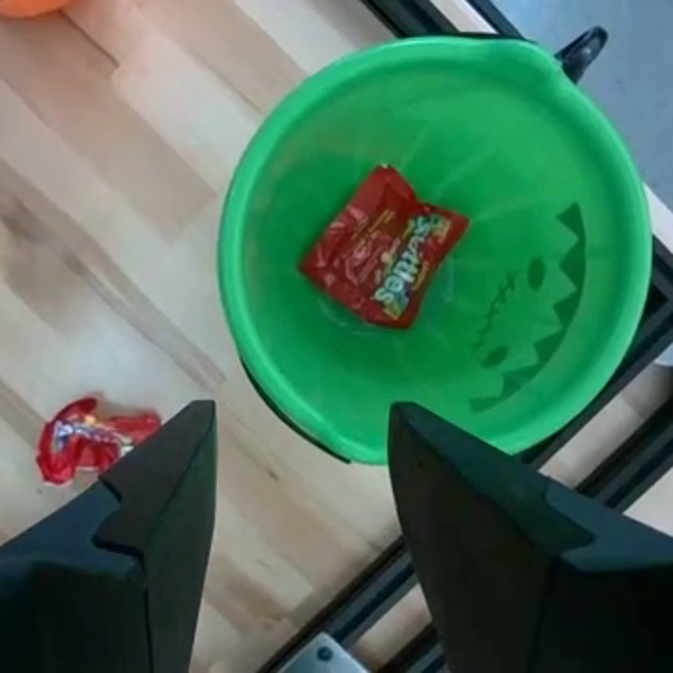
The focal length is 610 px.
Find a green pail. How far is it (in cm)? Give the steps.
Position in the image: (544, 374)
Endpoints: (216, 269), (650, 228)
Span in pixels = √((650 - 216)² + (269 - 228)²) = 436 px
Physical span ≈ 16.8 cm
Distance = focal length × physical span / span in pixels = 610 × 16.8 / 436 = 23.5 cm
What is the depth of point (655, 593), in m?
0.045
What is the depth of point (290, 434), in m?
0.377
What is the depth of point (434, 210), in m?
0.349
